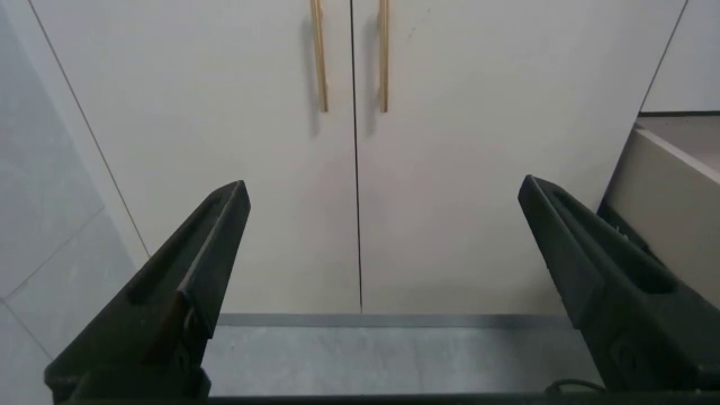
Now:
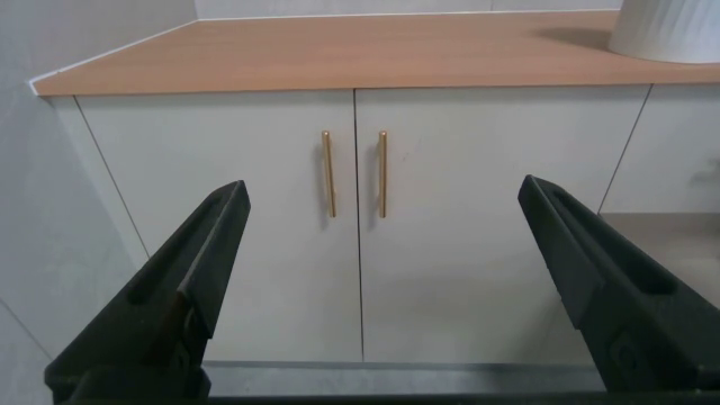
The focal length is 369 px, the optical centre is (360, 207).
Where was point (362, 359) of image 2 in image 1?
[361, 311]
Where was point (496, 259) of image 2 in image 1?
[515, 177]
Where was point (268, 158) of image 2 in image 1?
[247, 35]
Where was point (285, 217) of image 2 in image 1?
[269, 120]
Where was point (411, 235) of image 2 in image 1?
[416, 144]
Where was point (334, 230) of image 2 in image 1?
[327, 136]
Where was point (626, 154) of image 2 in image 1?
[675, 29]
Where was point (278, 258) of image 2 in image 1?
[262, 176]
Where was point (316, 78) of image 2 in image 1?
out of view
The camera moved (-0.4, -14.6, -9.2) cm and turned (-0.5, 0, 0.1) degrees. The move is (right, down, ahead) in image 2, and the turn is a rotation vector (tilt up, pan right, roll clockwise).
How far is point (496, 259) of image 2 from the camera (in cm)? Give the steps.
In image 1: (515, 177)
Lens distortion: small
Without the rotation = (515, 177) rotated by (0.5, 0, -0.1) degrees = (515, 173)
Disparity in y = 173 − 259 = -86 px
Pixels from centre = 173 − 207 = -34 px
Depth = (focal length × move down − pixels from centre × move ahead) / disparity = (369 × (-14.6) − (-34) × (-9.2)) / (-86) = (-5387.4 − 312.8) / (-86) = -5700.2 / (-86) = 66.3 cm
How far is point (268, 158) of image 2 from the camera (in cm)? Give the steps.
In image 1: (247, 35)
Lens distortion: small
Without the rotation = (247, 35) rotated by (0.5, 0, -0.1) degrees = (246, 31)
Disparity in y = 31 − 158 = -127 px
Pixels from centre = 31 − 207 = -176 px
Depth = (focal length × move down − pixels from centre × move ahead) / disparity = (369 × (-14.6) − (-176) × (-9.2)) / (-127) = (-5387.4 − 1619.2) / (-127) = -7006.6 / (-127) = 55.2 cm
